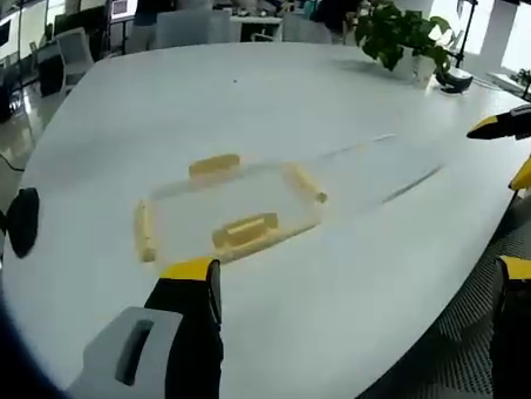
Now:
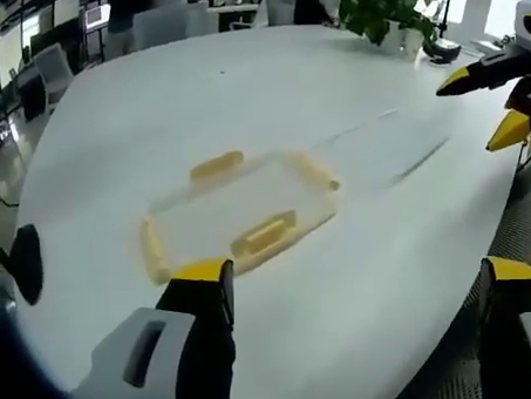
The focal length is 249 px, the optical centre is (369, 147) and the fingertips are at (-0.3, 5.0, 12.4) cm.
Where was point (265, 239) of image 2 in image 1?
[245, 235]
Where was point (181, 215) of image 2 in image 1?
[175, 204]
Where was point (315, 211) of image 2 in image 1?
[300, 219]
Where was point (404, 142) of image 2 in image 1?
[400, 165]
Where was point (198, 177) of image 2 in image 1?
[196, 173]
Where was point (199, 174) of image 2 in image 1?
[198, 170]
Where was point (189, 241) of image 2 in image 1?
[178, 228]
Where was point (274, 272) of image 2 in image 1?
[254, 268]
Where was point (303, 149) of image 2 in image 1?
[296, 162]
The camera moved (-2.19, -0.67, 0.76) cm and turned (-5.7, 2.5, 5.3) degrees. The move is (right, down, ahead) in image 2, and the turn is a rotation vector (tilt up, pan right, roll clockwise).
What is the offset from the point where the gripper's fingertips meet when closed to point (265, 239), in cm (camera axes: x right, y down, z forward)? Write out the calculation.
Match in image 1: (245, 235)
Lens distortion: too large to triangulate
Estimated depth ≈ 17.6 cm
Right of the camera ≈ -8.3 cm
Down from the camera ≈ 7.4 cm
From the fingertips = (right, down, depth) − fingertips = (-8.3, 7.4, 17.6) − (-0.3, 5.0, 12.4) = (-8.0, 2.4, 5.2) cm
Would the fingertips close on that exact spot? no
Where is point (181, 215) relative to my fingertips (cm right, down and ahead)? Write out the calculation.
Match in image 1: (175, 204)
Lens distortion: too large to triangulate
Estimated depth ≈ 18.6 cm
Right of the camera ≈ -18.6 cm
Down from the camera ≈ 6.7 cm
From the fingertips = (right, down, depth) − fingertips = (-18.6, 6.7, 18.6) − (-0.3, 5.0, 12.4) = (-18.3, 1.7, 6.2) cm
Would the fingertips close on that exact spot? no
